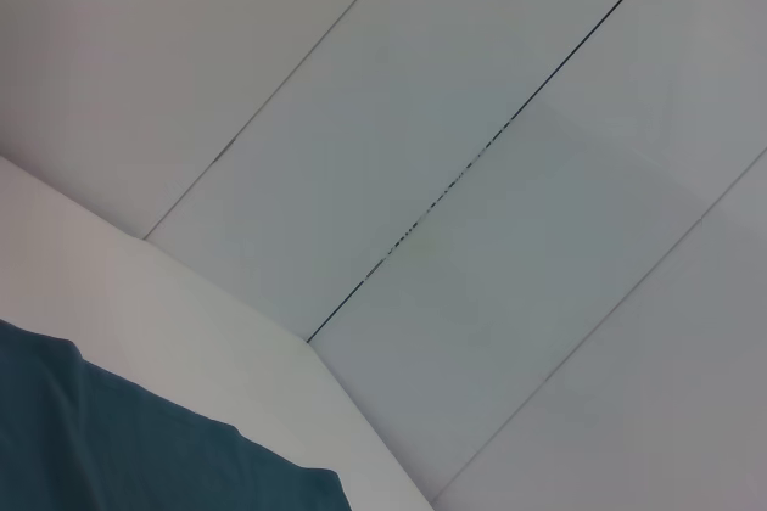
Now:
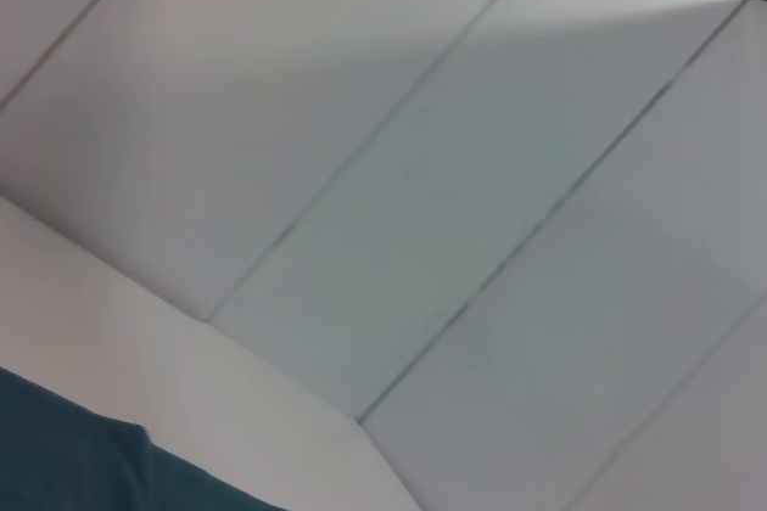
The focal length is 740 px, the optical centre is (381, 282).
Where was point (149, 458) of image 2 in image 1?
[78, 373]
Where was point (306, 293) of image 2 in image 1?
[249, 211]
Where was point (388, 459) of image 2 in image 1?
[337, 377]
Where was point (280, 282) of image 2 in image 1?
[221, 199]
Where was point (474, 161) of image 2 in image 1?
[422, 72]
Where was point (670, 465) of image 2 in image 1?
[610, 376]
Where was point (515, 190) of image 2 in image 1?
[464, 104]
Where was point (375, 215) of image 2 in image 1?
[320, 129]
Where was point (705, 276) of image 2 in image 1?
[651, 191]
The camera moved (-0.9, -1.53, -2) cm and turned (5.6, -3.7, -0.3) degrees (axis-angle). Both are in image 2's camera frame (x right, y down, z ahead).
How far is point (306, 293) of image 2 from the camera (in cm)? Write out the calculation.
Match in image 1: (249, 211)
Lens distortion: small
Corrected for the turn = (249, 211) rotated by (-5.6, 3.7, 0.3) degrees = (299, 283)
Parallax in y = 283 - 293 = -10 px
Pixels from centre = 283 - 282 = 1 px
Depth = (focal length * move down - pixels from centre * move ahead) / parallax = (740 * (-1.53) - 1 * (-2)) / (-10) = (-1132.2 - (-2)) / (-10) = -1130.2 / (-10) = 113.0 cm
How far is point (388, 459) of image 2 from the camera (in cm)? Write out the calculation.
Match in image 1: (337, 377)
Lens distortion: small
Corrected for the turn = (337, 377) rotated by (-5.6, 3.7, 0.3) degrees = (384, 451)
Parallax in y = 451 - 459 = -8 px, too small to triangulate
Depth: about 125.5 cm
